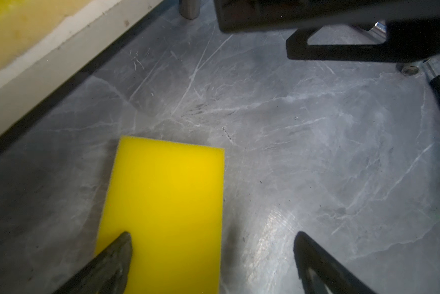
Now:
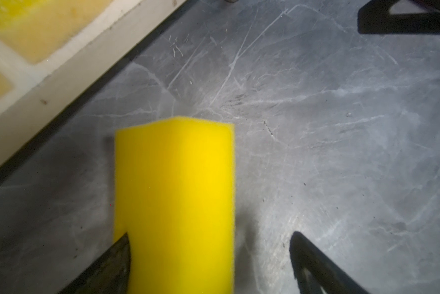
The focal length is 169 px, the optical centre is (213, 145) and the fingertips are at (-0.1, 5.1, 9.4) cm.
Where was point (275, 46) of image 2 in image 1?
[231, 59]
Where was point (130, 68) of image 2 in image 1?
[89, 82]
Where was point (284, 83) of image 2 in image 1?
[240, 92]
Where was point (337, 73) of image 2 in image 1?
[285, 82]
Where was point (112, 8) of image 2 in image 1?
[60, 29]
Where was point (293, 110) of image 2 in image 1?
[249, 116]
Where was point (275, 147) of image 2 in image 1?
[234, 150]
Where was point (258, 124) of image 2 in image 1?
[218, 130]
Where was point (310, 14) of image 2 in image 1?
[261, 31]
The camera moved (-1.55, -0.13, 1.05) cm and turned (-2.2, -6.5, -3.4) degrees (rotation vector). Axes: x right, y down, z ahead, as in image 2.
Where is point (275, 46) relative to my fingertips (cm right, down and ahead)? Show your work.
Match in image 1: (231, 59)
Lens distortion: small, but non-square pixels can throw off triangulation
Depth ≈ 16.8 cm
Right of the camera ≈ 6.2 cm
Down from the camera ≈ -9.3 cm
Offset = (right, down, depth) - fingertips = (6.2, -9.3, 16.8) - (-0.1, 5.1, 9.4) = (6.3, -14.4, 7.4) cm
Would the fingertips close on that exact spot? no
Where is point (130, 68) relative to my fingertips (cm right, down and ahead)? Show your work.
Match in image 1: (89, 82)
Lens distortion: small
Corrected for the turn = (89, 82) rotated by (2.2, 6.5, 3.4) degrees = (119, 73)
Disparity in x = 119 - 130 = -11 px
Pixels from centre = 119 - 213 = -94 px
Depth = (focal length * move right - pixels from centre * move ahead) / disparity = (169 * (-1.55) - (-94) * 1.05) / (-11) = (-261.95 - (-98.7)) / (-11) = -163.25 / (-11) = 14.8 cm
Right of the camera ≈ -7.3 cm
Down from the camera ≈ -6.3 cm
Offset = (right, down, depth) - fingertips = (-7.3, -6.3, 14.8) - (-0.1, 5.1, 9.4) = (-7.2, -11.4, 5.4) cm
Would the fingertips close on that exact spot? no
